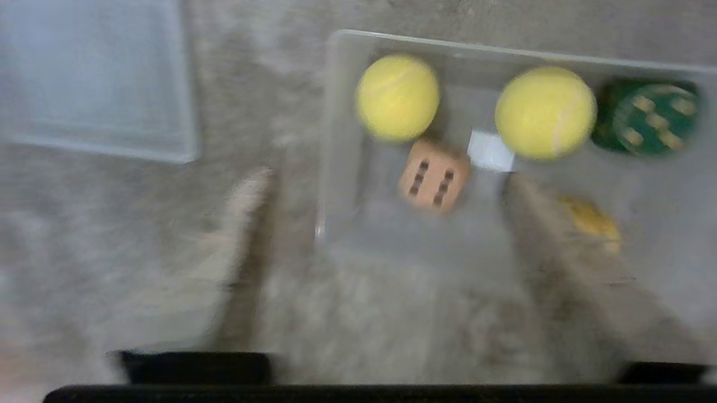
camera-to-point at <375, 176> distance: 37.8 cm
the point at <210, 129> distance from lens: 41.9 cm
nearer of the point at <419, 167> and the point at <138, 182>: the point at <419, 167>
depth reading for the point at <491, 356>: 40.5 cm
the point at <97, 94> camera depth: 45.2 cm
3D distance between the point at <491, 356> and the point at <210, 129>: 41.8 cm
